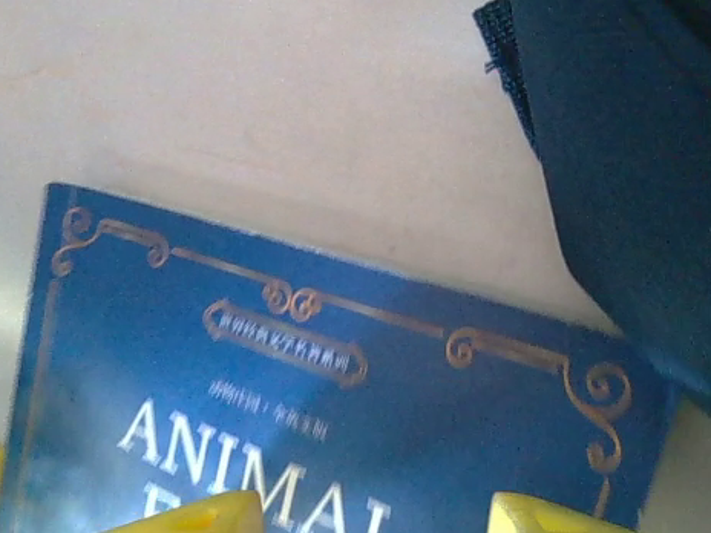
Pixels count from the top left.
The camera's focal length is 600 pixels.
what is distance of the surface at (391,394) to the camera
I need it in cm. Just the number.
11.4

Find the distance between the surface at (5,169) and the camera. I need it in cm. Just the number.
17.7

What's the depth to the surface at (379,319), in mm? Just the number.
116

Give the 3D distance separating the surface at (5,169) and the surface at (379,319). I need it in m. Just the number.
0.127

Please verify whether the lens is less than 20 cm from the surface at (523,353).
Yes.

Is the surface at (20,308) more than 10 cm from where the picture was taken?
Yes.

